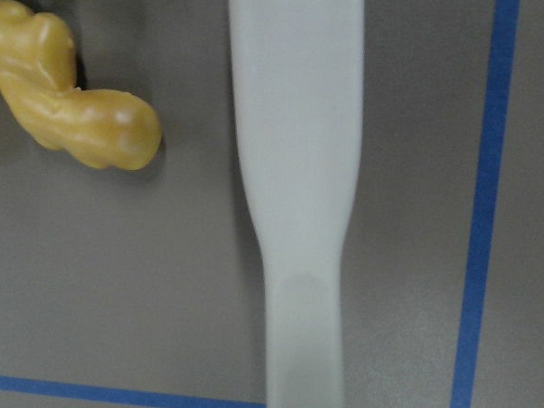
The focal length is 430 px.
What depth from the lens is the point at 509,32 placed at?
190 mm

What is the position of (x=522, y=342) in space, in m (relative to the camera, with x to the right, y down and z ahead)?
(0.125, 0.069, 0.218)

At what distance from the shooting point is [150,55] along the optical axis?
213 millimetres

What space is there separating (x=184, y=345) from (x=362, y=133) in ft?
0.501

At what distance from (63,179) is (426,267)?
0.198 metres

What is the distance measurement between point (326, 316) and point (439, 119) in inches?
4.40

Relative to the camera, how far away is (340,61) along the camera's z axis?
0.138m

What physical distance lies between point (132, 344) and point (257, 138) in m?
0.168

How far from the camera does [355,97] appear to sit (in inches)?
5.61

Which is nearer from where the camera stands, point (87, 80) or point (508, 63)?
point (508, 63)

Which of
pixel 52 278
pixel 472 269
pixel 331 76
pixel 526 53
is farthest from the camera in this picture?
pixel 52 278

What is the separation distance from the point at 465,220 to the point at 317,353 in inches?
4.27

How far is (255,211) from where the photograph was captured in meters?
0.148

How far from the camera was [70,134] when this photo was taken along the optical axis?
198mm

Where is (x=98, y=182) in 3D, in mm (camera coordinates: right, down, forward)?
(-94, -12, 232)

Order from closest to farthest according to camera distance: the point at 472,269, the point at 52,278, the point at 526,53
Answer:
the point at 526,53 → the point at 472,269 → the point at 52,278

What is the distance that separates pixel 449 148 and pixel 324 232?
9.5 centimetres

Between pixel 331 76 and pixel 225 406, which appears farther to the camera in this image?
pixel 225 406

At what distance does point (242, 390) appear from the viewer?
247 millimetres

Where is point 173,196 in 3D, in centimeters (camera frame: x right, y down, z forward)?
(-5.2, -0.4, 22.8)

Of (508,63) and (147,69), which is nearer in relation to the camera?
(508,63)

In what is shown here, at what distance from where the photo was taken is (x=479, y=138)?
20.1cm

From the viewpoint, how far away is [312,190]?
14.2 cm
